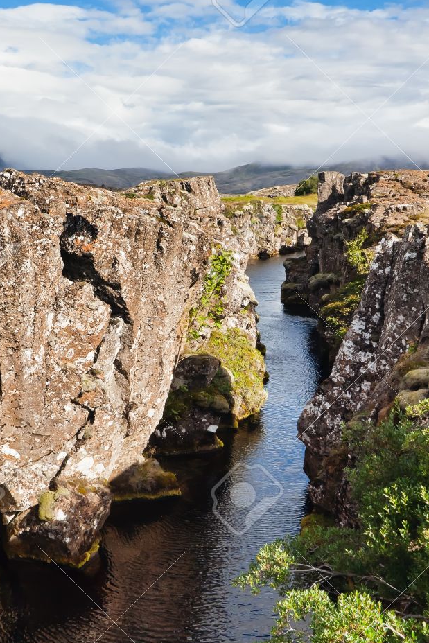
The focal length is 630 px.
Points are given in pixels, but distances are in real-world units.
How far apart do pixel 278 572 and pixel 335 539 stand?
416 cm

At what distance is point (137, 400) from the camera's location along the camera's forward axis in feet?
149

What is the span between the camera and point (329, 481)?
4124 centimetres

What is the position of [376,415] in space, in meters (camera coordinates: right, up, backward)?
(9.60, -5.57, -37.04)

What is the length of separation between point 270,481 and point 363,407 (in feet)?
36.5

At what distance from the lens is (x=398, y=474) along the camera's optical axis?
71.2 ft

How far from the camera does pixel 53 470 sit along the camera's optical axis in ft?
131

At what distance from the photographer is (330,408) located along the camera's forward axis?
45239 millimetres

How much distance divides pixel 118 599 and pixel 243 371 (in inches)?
1367

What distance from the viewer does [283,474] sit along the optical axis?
50729 millimetres

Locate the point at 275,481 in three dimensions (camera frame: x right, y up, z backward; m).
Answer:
(4.88, -12.77, -49.68)

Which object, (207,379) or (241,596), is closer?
(241,596)

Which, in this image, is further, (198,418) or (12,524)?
(198,418)

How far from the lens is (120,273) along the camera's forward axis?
4064 centimetres

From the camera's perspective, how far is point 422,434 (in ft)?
66.7

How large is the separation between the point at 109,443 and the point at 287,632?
26.0 metres

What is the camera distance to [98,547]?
3952 centimetres

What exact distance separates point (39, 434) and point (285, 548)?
65.3 feet

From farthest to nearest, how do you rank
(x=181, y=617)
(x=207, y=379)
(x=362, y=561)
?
(x=207, y=379) > (x=181, y=617) > (x=362, y=561)

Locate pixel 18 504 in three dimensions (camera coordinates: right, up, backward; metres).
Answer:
(-11.99, -11.17, -37.99)

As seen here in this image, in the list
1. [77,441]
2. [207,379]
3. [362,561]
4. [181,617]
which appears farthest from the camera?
[207,379]

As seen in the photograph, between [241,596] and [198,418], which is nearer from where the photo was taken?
[241,596]

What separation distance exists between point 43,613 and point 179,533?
11084 mm
